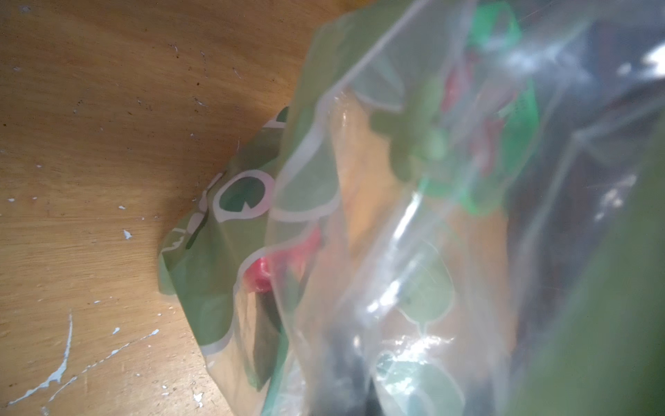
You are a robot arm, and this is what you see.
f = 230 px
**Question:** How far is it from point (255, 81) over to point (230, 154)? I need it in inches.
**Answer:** approximately 3.3 in

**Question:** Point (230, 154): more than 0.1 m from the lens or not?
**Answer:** yes

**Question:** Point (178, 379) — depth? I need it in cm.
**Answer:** approximately 20.6 cm

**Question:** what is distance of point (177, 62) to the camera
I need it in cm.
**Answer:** approximately 21.7 cm

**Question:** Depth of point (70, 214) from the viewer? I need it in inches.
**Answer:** approximately 6.8 in

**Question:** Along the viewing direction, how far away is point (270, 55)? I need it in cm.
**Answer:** approximately 26.9 cm

